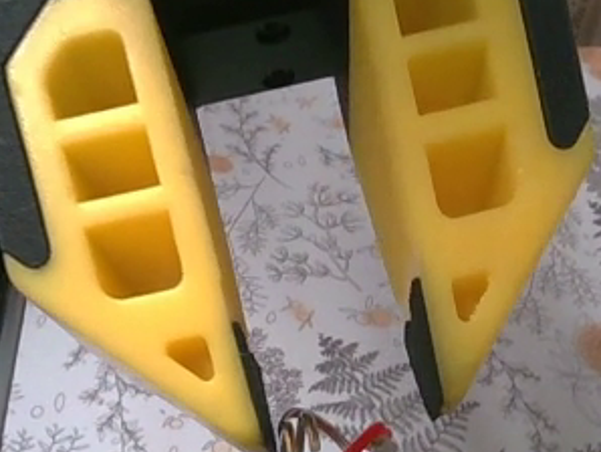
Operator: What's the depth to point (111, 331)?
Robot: 0.098m.
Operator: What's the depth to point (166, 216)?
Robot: 0.100m.
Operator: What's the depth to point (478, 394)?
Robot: 0.407m.
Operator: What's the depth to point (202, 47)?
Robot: 0.146m.
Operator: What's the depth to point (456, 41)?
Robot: 0.102m.
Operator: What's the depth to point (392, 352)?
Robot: 0.424m.
